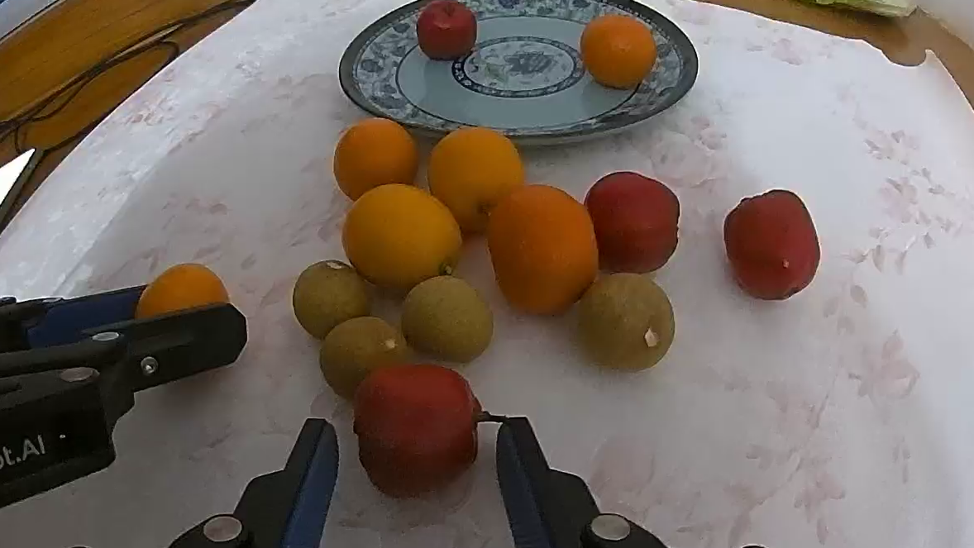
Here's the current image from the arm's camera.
* **grip width for the orange seen at (540,233):** 0.029 m
* **the blue-patterned plate/the orange seen at (540,233) closer to camera:** the orange
